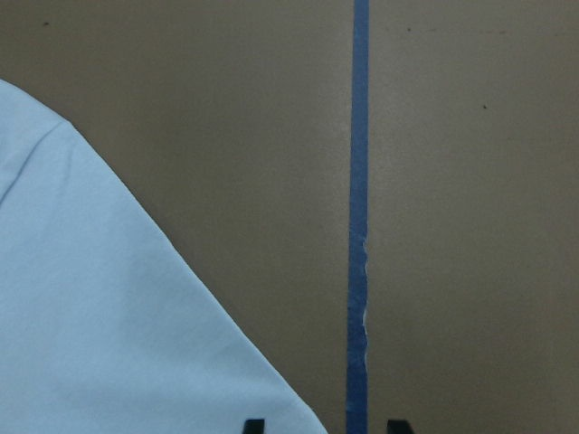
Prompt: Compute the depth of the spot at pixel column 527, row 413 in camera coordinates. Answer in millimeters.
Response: ~196mm.

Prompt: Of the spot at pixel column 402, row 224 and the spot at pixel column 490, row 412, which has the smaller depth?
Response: The spot at pixel column 490, row 412.

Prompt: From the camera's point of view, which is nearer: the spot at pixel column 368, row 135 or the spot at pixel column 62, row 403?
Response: The spot at pixel column 62, row 403.

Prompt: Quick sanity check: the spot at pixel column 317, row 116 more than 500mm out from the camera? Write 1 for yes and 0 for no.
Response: 0

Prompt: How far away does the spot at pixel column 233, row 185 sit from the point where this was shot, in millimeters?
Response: ~242mm.

